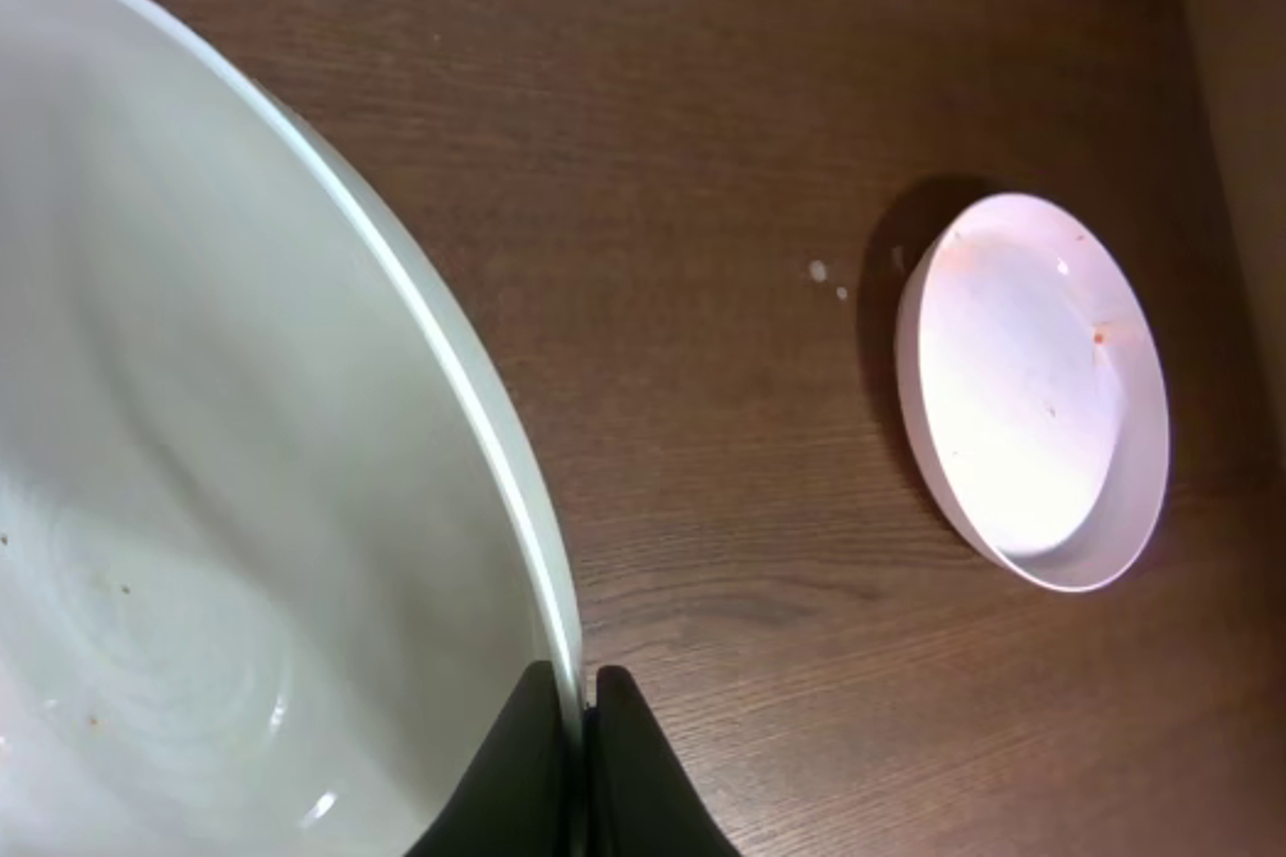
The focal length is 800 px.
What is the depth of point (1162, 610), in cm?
41.5
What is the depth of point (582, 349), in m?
0.280
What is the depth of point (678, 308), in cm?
30.2
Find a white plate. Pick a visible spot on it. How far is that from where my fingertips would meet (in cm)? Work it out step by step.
Where the fingertips would meet: pixel (572, 705), depth ≈ 9.5 cm
White plate: pixel (1031, 386), depth ≈ 38.9 cm
Ahead = object depth - fingertip depth = 38.9 - 9.5 = 29.4 cm
Right of the fingertips ≈ 22.5 cm
Down from the fingertips ≈ -4.8 cm
Distance = √(ahead² + right² + down²) = √(29.4² + 22.5² + (-4.8)²) = 37.3 cm
